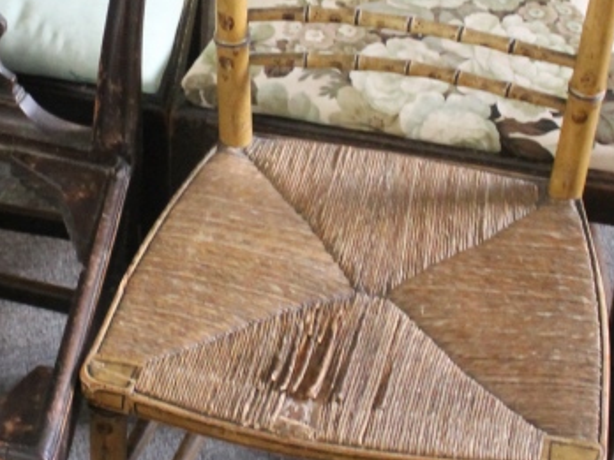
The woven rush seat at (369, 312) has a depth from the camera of 6.3 ft.
